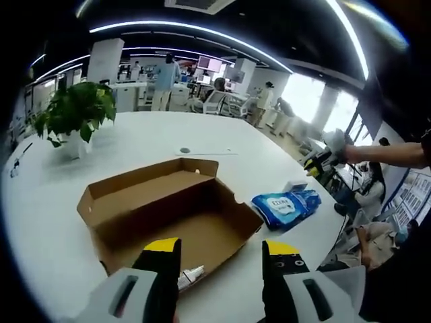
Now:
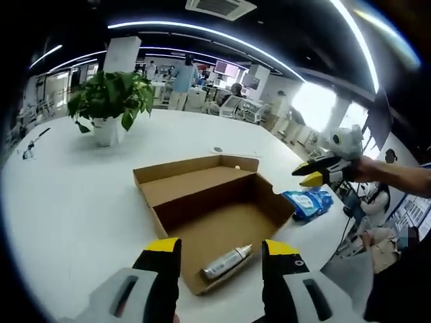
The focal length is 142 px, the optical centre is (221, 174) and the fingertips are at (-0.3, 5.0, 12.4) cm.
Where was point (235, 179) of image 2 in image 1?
[189, 186]
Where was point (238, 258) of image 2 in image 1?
[187, 280]
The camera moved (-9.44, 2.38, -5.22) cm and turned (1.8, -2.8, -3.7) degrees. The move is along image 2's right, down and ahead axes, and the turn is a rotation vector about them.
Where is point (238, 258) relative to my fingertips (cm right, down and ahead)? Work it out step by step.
Match in image 1: (187, 280)
Lens distortion: too large to triangulate
Depth ≈ 23.6 cm
Right of the camera ≈ 3.3 cm
Down from the camera ≈ 15.9 cm
Offset = (right, down, depth) - fingertips = (3.3, 15.9, 23.6) - (-0.3, 5.0, 12.4) = (3.6, 10.9, 11.2) cm
Between the fingers? no
